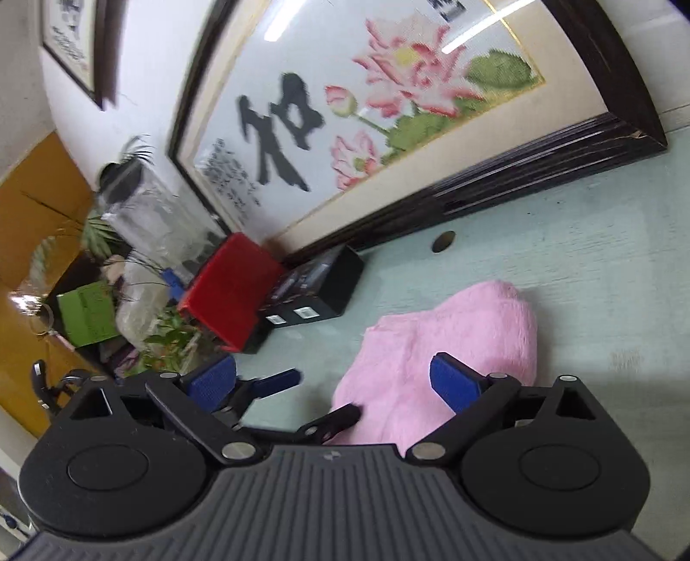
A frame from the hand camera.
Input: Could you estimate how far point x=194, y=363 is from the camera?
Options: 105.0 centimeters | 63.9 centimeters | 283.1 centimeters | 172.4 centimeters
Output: 63.9 centimeters
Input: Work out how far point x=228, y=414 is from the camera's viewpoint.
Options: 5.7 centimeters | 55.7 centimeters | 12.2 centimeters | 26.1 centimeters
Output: 26.1 centimeters
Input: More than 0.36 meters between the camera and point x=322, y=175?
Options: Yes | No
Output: Yes
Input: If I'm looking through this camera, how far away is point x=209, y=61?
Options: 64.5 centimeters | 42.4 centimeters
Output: 42.4 centimeters
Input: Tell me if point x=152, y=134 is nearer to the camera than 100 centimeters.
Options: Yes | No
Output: Yes
